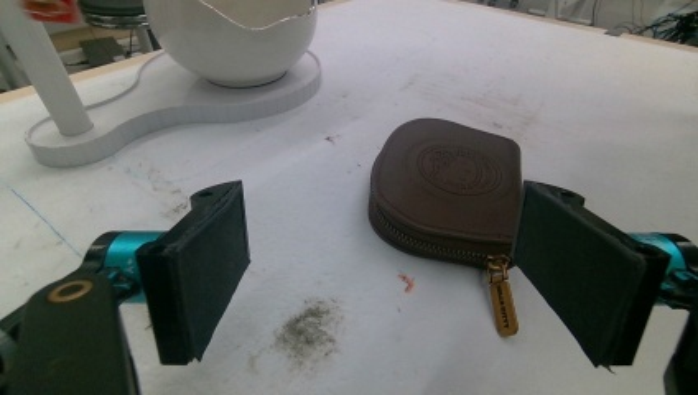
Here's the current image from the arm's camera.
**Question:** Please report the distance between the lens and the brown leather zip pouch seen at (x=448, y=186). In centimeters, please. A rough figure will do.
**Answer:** 20 cm.

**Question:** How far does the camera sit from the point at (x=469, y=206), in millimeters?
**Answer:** 186 mm.

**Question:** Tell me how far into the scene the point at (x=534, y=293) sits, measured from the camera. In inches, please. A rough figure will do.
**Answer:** 7 in.

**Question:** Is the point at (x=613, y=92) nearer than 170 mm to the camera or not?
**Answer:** No.

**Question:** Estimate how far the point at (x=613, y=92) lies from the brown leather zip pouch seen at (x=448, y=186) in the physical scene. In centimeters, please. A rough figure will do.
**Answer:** 30 cm.

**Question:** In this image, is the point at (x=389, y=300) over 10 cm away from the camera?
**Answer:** Yes.

